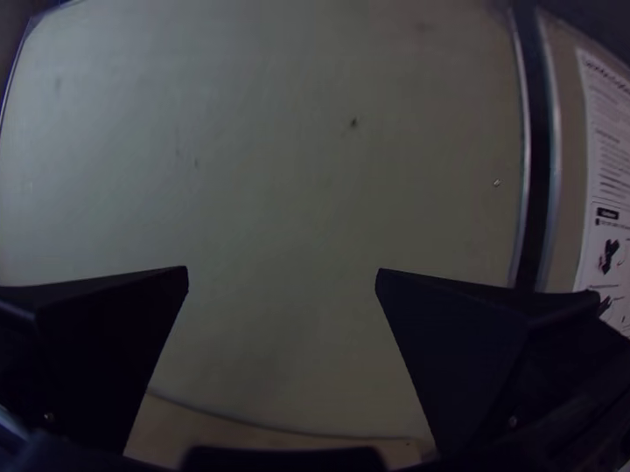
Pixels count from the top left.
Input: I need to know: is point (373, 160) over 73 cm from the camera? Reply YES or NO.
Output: NO
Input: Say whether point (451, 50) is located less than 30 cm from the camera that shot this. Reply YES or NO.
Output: NO
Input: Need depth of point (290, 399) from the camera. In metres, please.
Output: 0.579 m
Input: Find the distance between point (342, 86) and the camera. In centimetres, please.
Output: 50.6 cm
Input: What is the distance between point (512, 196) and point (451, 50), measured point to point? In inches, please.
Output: 12.6 in
